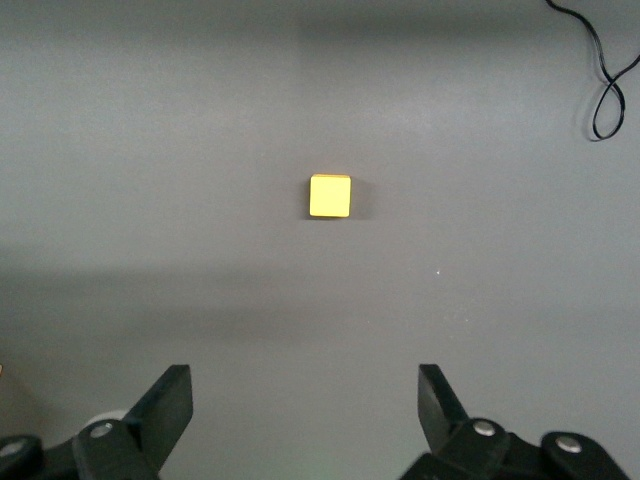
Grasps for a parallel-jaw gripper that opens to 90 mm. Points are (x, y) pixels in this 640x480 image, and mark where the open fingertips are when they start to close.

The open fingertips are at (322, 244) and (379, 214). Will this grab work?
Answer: No

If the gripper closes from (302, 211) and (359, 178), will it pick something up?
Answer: Yes

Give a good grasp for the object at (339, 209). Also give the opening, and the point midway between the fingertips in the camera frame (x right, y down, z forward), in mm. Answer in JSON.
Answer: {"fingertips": [[304, 194], [356, 195]], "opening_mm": 71, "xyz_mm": [10, -63, 524]}

